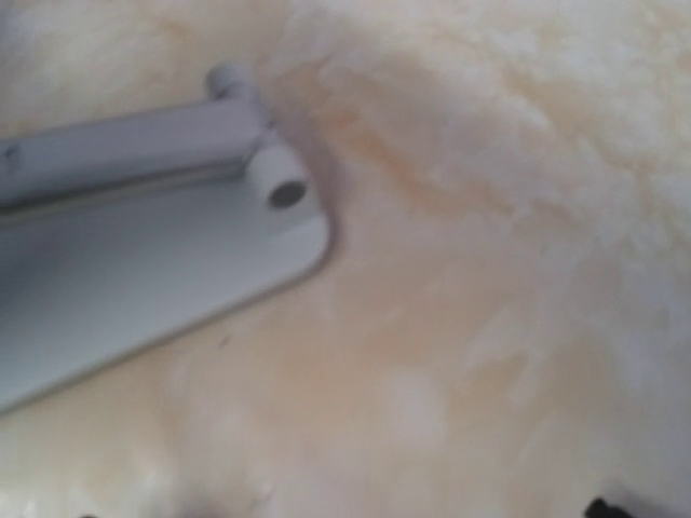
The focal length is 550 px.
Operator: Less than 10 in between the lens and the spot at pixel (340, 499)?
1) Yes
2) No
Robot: 1)
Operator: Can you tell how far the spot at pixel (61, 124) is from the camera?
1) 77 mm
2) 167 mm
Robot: 2)
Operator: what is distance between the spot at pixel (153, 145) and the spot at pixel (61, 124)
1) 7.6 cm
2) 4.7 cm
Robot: 1)
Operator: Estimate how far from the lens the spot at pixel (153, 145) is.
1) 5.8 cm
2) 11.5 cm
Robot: 2)
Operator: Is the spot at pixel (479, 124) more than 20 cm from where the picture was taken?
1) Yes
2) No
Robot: 2)
